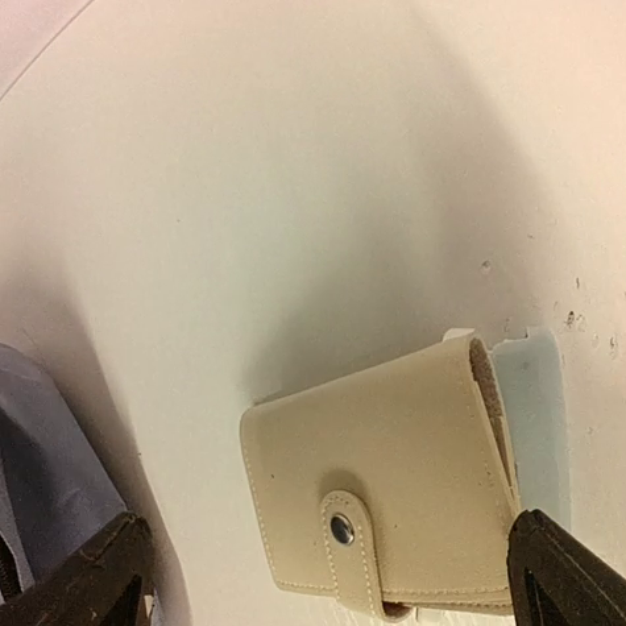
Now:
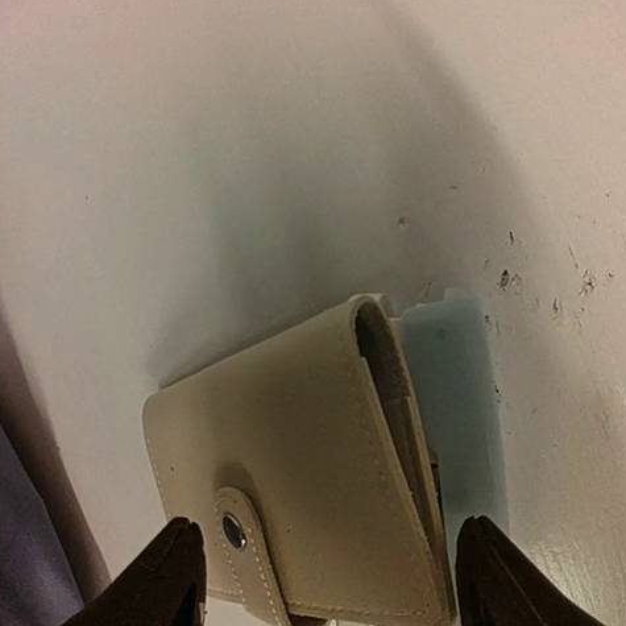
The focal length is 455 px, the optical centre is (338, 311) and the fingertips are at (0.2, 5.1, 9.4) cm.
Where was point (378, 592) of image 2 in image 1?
[475, 576]
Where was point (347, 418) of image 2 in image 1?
[460, 430]
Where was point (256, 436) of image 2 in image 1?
[372, 448]
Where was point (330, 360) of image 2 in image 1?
[446, 383]
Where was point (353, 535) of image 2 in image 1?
[458, 528]
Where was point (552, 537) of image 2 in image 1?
[605, 538]
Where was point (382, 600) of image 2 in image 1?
[481, 580]
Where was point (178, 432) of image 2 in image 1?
[279, 443]
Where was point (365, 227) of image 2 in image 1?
[454, 268]
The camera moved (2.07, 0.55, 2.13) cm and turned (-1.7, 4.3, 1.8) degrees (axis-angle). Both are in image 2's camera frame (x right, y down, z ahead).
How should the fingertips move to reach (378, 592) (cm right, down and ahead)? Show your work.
Same point in image 1: (475, 576)
Lens distortion: too large to triangulate
Depth ~ 8.7 cm
Right of the camera ~ 0.9 cm
Down from the camera ~ 6.2 cm
From the fingertips = (right, down, depth) - fingertips = (0.9, 6.2, 8.7) - (0.2, 5.1, 9.4) = (0.7, 1.1, -0.7) cm
Between the fingers? yes
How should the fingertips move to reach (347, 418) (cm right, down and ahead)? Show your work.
Same point in image 1: (460, 430)
Lens distortion: too large to triangulate
Depth ~ 8.8 cm
Right of the camera = (x - centre x) * depth / focal length = (347 - 338) * 8.8 / 455 = 0.2 cm
Down from the camera = (y - centre y) * depth / focal length = (418 - 311) * 8.8 / 455 = 2.1 cm
From the fingertips = (right, down, depth) - fingertips = (0.2, 2.1, 8.8) - (0.2, 5.1, 9.4) = (0.0, -3.0, -0.6) cm
Between the fingers? no
